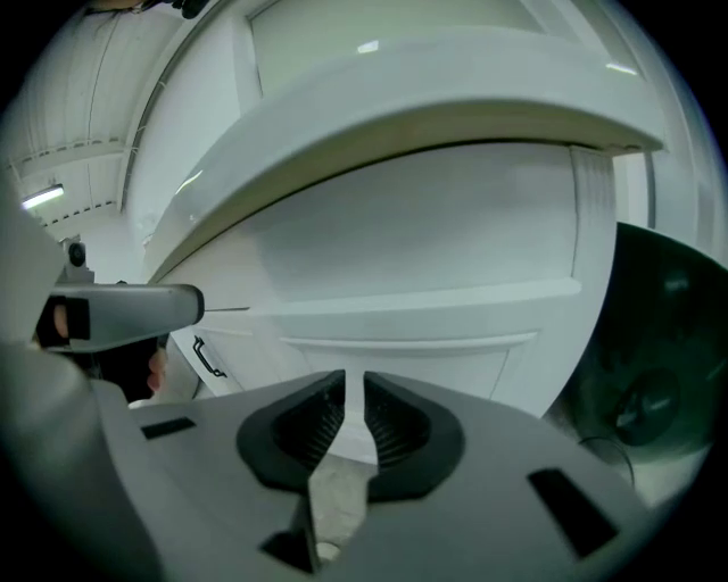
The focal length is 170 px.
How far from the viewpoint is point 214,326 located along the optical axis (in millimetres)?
250

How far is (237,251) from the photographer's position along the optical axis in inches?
5.89

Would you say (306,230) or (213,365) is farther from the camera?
(213,365)

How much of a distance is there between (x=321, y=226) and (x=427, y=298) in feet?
0.290

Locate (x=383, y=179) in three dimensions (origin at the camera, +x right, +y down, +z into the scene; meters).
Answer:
(0.014, -0.065, 0.090)

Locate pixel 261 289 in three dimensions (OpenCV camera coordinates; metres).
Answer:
(-0.101, -0.001, 0.162)

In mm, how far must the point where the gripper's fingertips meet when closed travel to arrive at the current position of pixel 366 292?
57

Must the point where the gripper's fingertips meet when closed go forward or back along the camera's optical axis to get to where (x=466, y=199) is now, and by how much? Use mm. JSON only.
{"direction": "back", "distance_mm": 25}

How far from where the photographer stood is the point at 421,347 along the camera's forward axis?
0.127 meters

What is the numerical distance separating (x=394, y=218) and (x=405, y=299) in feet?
0.180

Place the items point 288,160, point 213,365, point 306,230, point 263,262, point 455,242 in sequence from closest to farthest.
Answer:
point 288,160 < point 455,242 < point 306,230 < point 263,262 < point 213,365

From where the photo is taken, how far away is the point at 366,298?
13.0 cm

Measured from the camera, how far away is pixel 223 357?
305 millimetres

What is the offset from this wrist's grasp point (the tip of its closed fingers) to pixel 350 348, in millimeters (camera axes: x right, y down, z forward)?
(-1, 0, 45)

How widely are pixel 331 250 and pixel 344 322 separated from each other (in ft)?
0.191

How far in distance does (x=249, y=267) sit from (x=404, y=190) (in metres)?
0.154

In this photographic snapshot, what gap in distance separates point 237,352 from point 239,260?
0.649ft

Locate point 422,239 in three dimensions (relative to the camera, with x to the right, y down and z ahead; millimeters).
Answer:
(38, -31, 100)

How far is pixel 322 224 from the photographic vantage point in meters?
0.113

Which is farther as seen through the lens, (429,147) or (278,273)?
(278,273)

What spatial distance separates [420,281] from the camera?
11.2 centimetres

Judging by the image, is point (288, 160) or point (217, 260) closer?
point (288, 160)

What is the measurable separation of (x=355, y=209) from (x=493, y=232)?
0.086 metres

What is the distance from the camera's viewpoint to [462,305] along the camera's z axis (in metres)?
0.103

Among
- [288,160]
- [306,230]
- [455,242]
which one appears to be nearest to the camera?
[288,160]

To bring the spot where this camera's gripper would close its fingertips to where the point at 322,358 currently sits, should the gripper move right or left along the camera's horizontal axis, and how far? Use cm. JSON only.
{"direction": "left", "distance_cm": 3.3}

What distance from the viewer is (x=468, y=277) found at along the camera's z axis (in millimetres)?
101
